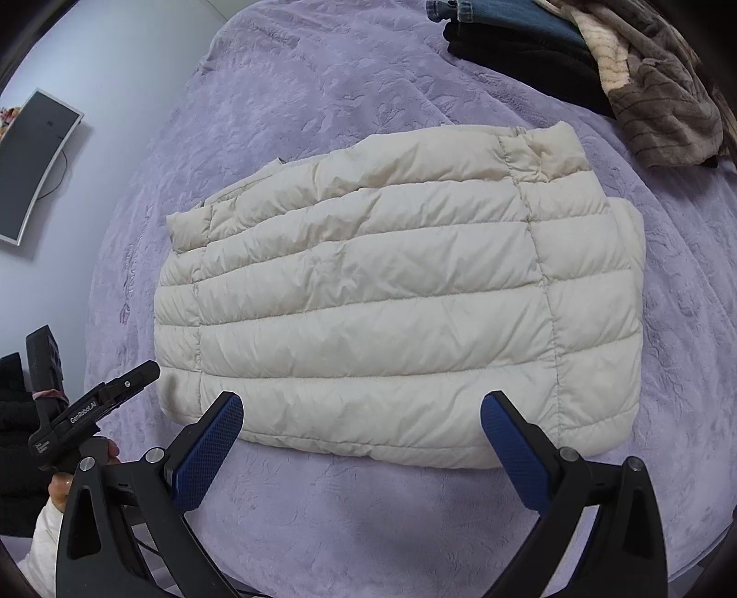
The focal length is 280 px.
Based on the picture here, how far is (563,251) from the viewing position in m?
0.14

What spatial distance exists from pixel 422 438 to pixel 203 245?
0.25 metres

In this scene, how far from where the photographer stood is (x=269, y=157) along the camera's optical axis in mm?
326

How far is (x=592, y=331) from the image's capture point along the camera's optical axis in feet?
0.41

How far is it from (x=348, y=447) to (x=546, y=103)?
0.39m

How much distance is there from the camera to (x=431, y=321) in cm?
16.1

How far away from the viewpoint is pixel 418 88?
0.27 meters

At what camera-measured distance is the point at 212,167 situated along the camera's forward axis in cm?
37.8

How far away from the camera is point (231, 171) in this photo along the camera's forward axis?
35.4cm

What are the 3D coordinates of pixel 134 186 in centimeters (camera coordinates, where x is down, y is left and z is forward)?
(-34.8, 61.6, 51.8)

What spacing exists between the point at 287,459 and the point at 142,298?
1.257 ft

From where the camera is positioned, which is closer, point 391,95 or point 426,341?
point 426,341

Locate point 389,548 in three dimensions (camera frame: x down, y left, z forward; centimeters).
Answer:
(18.7, -2.2, 17.0)

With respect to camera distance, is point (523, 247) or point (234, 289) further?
point (234, 289)

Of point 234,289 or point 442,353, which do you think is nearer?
point 442,353

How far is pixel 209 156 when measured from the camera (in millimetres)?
393

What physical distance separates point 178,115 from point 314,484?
932 millimetres
